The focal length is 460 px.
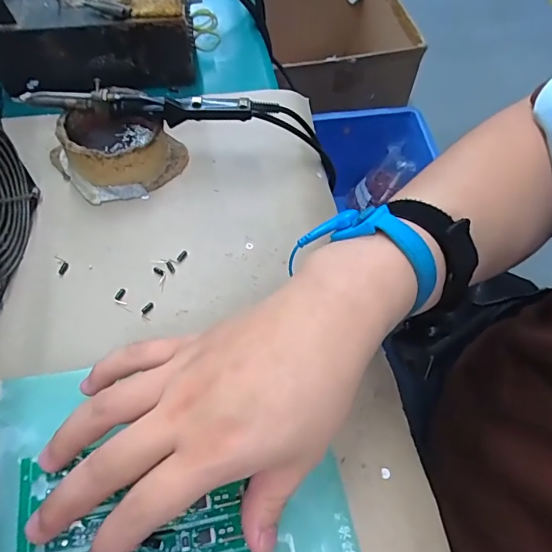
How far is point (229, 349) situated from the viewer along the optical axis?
231mm

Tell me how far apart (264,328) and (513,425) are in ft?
0.626

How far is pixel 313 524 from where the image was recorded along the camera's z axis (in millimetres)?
262

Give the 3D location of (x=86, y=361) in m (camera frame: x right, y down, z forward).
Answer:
(-0.129, 0.058, 0.316)

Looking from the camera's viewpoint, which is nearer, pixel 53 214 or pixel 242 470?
pixel 242 470

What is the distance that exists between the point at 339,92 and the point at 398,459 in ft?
3.410

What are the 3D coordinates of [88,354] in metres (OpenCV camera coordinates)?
(-0.129, 0.054, 0.319)

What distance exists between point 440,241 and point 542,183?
4.04 inches

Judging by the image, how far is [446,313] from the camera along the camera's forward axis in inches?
11.42

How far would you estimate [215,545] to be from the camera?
0.246m

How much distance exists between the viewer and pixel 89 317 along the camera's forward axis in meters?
0.334

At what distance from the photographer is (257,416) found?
0.691 feet

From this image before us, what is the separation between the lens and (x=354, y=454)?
292 millimetres

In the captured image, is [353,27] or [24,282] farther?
[353,27]

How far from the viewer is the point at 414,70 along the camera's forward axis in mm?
1124

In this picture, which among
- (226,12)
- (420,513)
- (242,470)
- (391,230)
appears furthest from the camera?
(226,12)

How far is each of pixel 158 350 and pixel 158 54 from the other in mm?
306

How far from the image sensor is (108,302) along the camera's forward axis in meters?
0.339

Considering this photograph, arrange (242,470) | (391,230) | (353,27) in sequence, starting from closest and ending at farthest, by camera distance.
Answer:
(242,470), (391,230), (353,27)

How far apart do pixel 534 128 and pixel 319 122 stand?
835mm

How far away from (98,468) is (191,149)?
0.285 m

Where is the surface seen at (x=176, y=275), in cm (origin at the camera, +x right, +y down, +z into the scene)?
(-7.6, -0.1, 35.2)

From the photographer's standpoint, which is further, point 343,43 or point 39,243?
point 343,43
